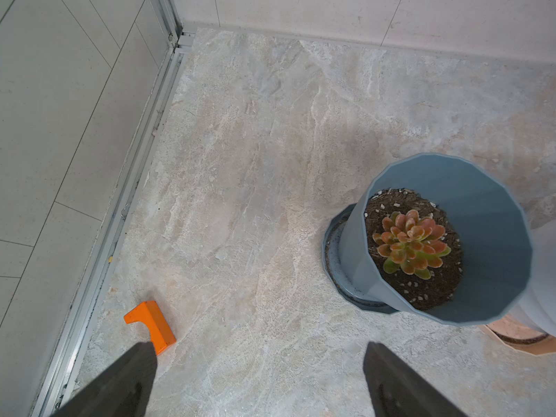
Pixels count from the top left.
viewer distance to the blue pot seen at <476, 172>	230 millimeters
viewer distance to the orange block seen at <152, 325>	258 millimeters
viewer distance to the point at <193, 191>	342 millimeters
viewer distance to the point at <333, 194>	349 millimeters
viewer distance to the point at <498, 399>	282 millimeters
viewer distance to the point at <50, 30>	258 millimeters
